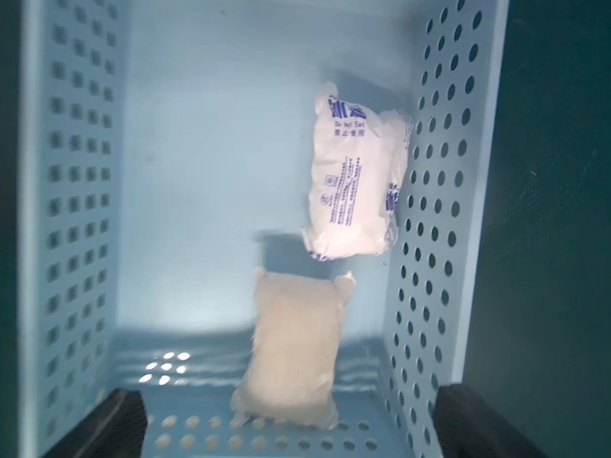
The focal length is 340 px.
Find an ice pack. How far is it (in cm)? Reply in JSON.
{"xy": [355, 180], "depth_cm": 20.8}
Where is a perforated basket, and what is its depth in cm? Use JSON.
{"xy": [72, 196], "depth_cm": 18.5}
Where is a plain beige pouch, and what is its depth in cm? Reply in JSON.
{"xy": [291, 352], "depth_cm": 21.8}
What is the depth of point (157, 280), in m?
0.242
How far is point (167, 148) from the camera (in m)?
0.235
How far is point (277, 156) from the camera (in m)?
0.241
